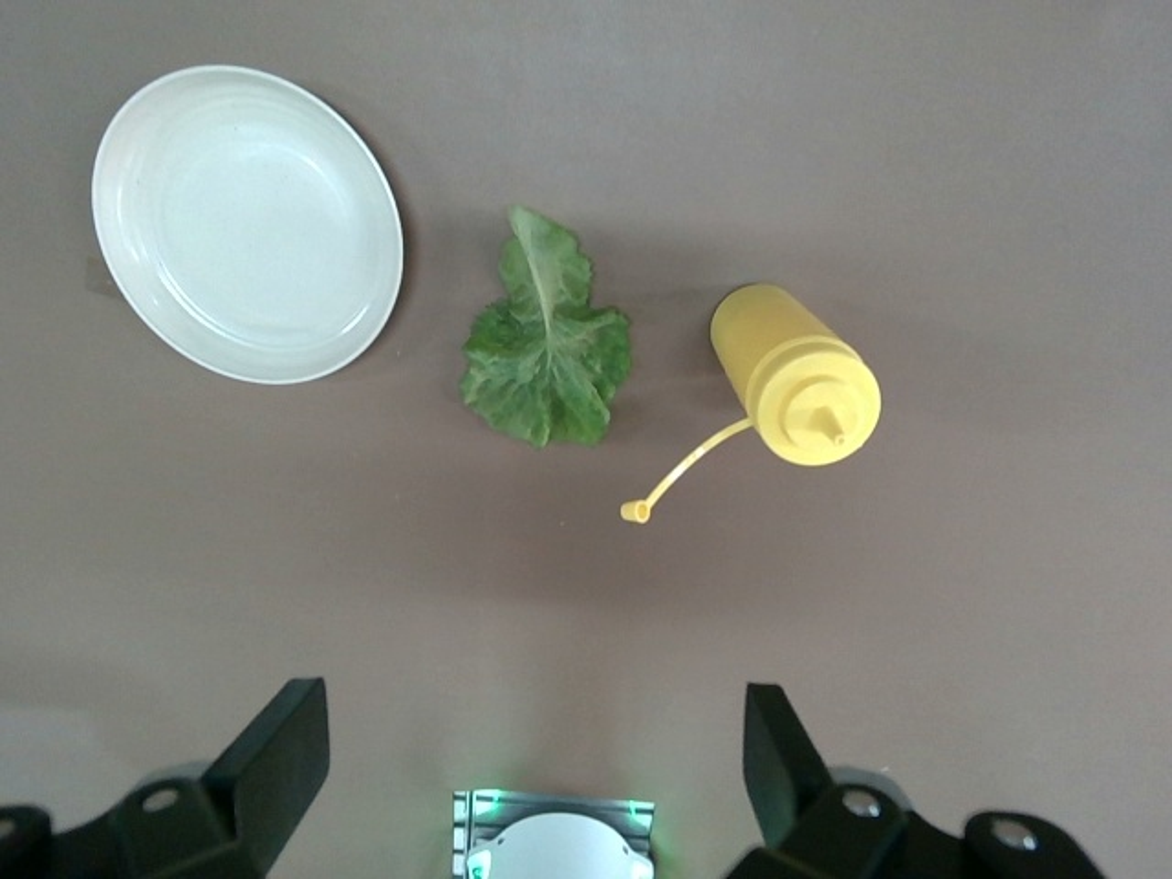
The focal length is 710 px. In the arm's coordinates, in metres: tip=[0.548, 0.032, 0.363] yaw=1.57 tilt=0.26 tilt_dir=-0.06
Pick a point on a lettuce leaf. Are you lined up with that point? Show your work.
Lettuce leaf: at (546, 356)
Where the gripper would land: (577, 340)
Offset right in the picture ~ -0.021 m
Offset up in the picture ~ -0.011 m
Picture right, in the arm's axes = (cos(yaw), sin(yaw)) = (cos(1.57), sin(1.57)) = (0.001, 1.000)
Picture up, in the arm's axes = (-sin(yaw), cos(yaw)) = (-1.000, 0.001)
Move = offset right * picture right + offset up * picture up = -0.021 * (0.001, 1.000) + (-0.011) * (-1.000, 0.001) = (0.011, -0.021) m
New position = tip + move = (0.548, 0.032) + (0.011, -0.021) = (0.559, 0.011) m
Distance to move = sqrt(0.011**2 + (-0.021)**2) = 0.024 m
Lined up (within 0.02 m)? 0.024 >= 0.02, so no
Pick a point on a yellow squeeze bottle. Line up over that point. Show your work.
Yellow squeeze bottle: at (808, 392)
Where the gripper would land: (577, 340)
Offset right in the picture ~ 0.115 m
Offset up in the picture ~ 0.011 m (measured parallel to the ground, though from here the point appears below the landing spot)
Picture right, in the arm's axes = (cos(yaw), sin(yaw)) = (cos(1.57), sin(1.57)) = (0.001, 1.000)
Picture up, in the arm's axes = (-sin(yaw), cos(yaw)) = (-1.000, 0.001)
Move = offset right * picture right + offset up * picture up = 0.115 * (0.001, 1.000) + 0.011 * (-1.000, 0.001) = (-0.011, 0.115) m
New position = tip + move = (0.548, 0.032) + (-0.011, 0.115) = (0.537, 0.147) m
Distance to move = sqrt((-0.011)**2 + 0.115**2) = 0.116 m
Lined up before the move (within 0.02 m)? 0.116 >= 0.02, so no
